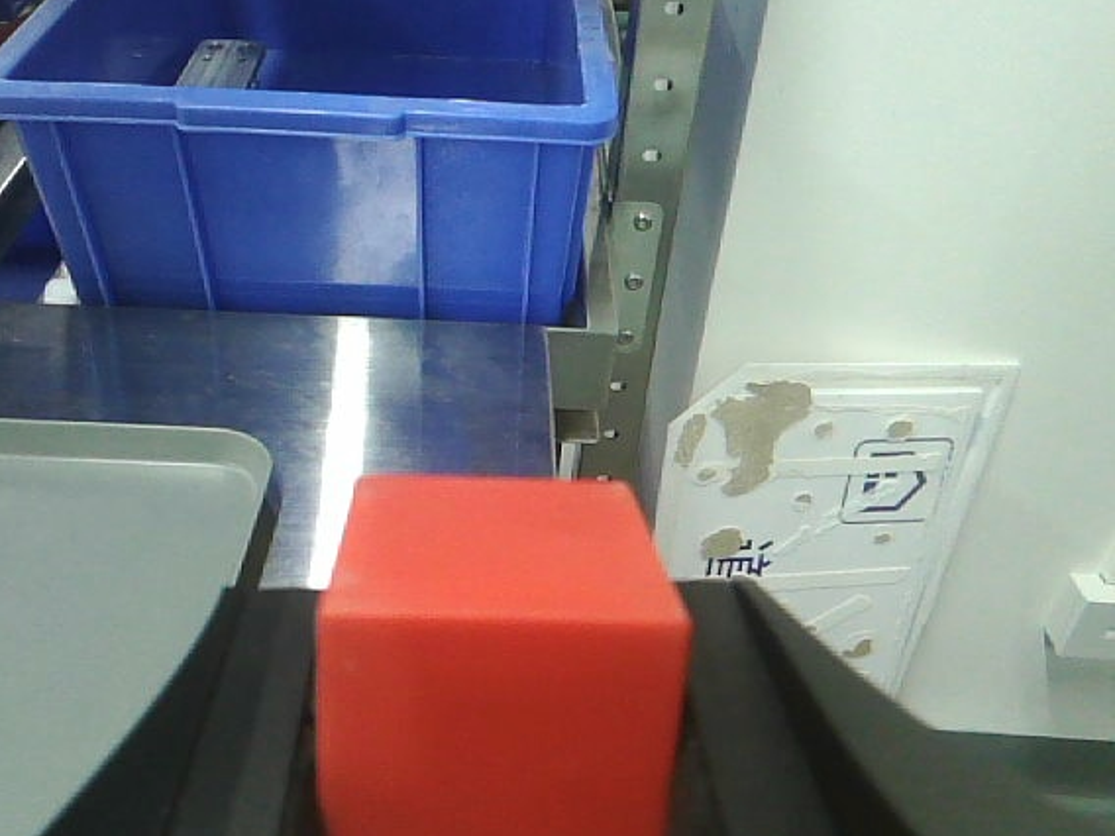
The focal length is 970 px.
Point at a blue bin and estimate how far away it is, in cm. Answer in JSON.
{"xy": [313, 165], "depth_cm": 55.0}
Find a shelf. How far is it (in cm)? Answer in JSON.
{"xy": [644, 246], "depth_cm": 74.0}
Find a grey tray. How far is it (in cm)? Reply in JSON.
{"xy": [34, 617], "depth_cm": 39.9}
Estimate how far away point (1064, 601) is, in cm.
109.0
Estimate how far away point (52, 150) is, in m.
0.546
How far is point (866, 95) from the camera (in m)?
0.751
